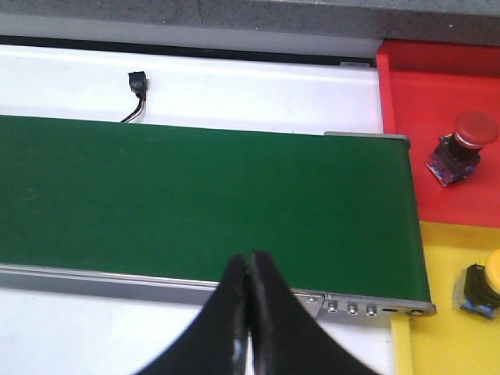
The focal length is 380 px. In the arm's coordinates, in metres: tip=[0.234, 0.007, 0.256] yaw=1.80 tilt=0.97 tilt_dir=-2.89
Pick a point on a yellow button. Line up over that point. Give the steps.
Yellow button: pixel (492, 269)
Going straight down, the gripper lands: below the image
Error right in the image ≈ 0.167 m
Error up in the image ≈ 0.066 m
Image right, in the arm's axes = (cos(yaw), sin(yaw)) = (cos(1.80), sin(1.80)) = (-0.227, 0.974)
Image up, in the arm's axes = (-sin(yaw), cos(yaw)) = (-0.974, -0.227)
Move = error right * image right + error up * image up = 0.167 * (-0.227, 0.974) + 0.066 * (-0.974, -0.227) = (-0.102, 0.148) m
New position = tip + move = (0.234, 0.007) + (-0.102, 0.148) = (0.132, 0.155) m
Distance to move = sqrt((-0.102)^2 + 0.148^2) = 0.180 m
Lined up before moving (within 0.02 m)? 0.180 >= 0.02, so no
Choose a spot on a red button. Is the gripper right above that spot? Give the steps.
Red button: pixel (476, 128)
Going straight down, the gripper lands: below the image
Error right in the image ≈ 0.196 m
Error up in the image ≈ 0.194 m
Image right, in the arm's axes = (cos(yaw), sin(yaw)) = (cos(1.80), sin(1.80)) = (-0.227, 0.974)
Image up, in the arm's axes = (-sin(yaw), cos(yaw)) = (-0.974, -0.227)
Move = error right * image right + error up * image up = 0.196 * (-0.227, 0.974) + 0.194 * (-0.974, -0.227) = (-0.233, 0.147) m
New position = tip + move = (0.234, 0.007) + (-0.233, 0.147) = (0.001, 0.154) m
Distance to move = sqrt((-0.233)^2 + 0.147^2) = 0.275 m
Lined up (within 0.02 m)? 0.275 >= 0.02, so no
